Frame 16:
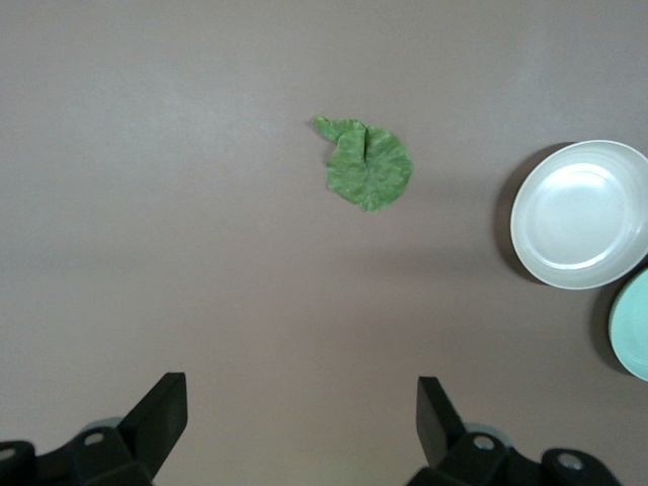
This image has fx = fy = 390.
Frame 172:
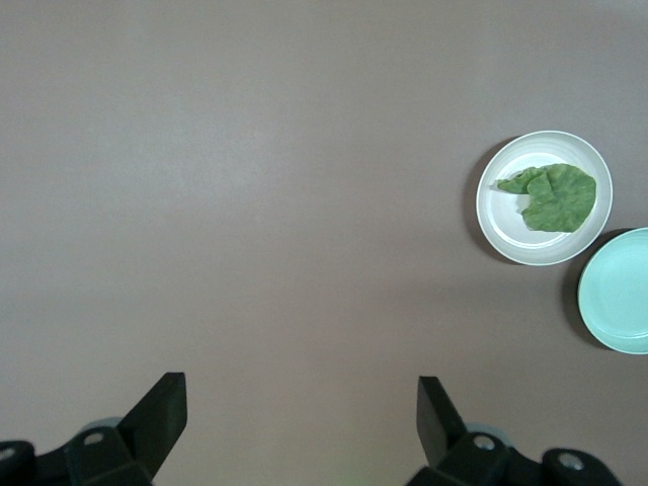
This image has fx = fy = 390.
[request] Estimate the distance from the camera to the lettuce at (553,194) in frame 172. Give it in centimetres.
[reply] 57.6
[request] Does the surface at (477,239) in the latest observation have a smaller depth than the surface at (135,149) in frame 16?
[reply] No.
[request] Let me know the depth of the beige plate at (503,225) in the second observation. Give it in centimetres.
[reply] 59.3
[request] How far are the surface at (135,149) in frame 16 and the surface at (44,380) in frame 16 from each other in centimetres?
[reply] 38.8
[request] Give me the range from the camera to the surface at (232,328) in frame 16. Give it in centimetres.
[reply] 57.5
